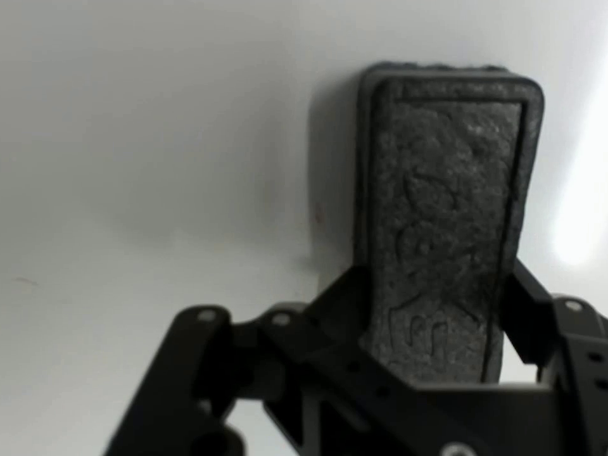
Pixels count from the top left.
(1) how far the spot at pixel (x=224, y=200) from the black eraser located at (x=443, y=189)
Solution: 7.8 cm
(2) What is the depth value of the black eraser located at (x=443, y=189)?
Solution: 13.5 cm
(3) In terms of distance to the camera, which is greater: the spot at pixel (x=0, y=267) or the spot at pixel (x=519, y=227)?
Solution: the spot at pixel (x=0, y=267)
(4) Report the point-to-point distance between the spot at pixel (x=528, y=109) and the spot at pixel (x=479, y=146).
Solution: 1.7 cm
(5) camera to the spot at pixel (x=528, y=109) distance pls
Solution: 12.6 cm
